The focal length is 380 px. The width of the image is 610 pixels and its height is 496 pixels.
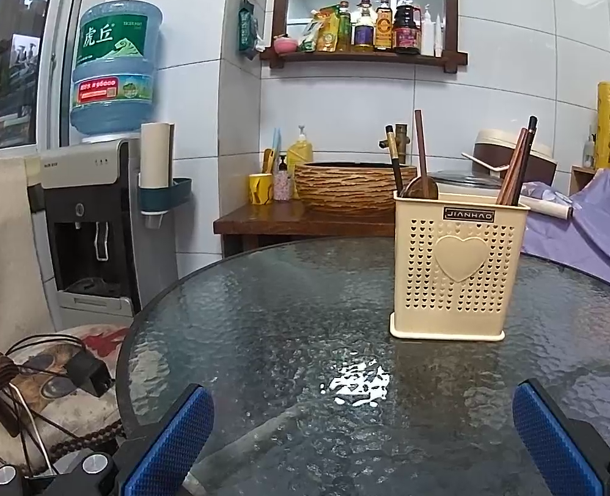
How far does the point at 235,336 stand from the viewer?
1.383 ft

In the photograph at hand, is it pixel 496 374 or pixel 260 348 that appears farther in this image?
pixel 260 348

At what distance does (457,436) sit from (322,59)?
4.496ft

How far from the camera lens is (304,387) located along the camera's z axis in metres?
0.325

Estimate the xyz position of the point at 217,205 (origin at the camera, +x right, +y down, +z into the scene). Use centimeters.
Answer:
(-27.0, -13.0, 112.5)

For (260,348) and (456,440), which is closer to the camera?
(456,440)

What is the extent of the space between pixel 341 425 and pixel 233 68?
1.141 m

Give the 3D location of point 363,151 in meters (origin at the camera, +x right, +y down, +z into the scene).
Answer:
(0.218, -0.370, 1.397)

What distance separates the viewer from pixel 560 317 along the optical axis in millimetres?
426

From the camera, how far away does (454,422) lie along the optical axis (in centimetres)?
26.1

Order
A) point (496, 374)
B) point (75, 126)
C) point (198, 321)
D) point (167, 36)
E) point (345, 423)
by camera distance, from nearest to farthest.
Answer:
1. point (345, 423)
2. point (496, 374)
3. point (198, 321)
4. point (75, 126)
5. point (167, 36)

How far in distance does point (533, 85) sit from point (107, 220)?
5.083ft

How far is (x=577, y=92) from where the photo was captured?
3.783ft

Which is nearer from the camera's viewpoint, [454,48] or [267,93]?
[454,48]

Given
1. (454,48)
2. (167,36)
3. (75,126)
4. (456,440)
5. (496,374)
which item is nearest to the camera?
(456,440)

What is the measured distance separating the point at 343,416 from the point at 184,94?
105.8cm

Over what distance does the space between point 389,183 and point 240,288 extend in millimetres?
610

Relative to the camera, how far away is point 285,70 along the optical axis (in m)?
1.366

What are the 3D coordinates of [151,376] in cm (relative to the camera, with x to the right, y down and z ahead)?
(-15.7, 12.3, 33.9)

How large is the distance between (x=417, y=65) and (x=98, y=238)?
48.71 inches

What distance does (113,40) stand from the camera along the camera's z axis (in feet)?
2.647

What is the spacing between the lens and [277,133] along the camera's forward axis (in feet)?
4.585

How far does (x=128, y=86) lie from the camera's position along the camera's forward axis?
0.880 m
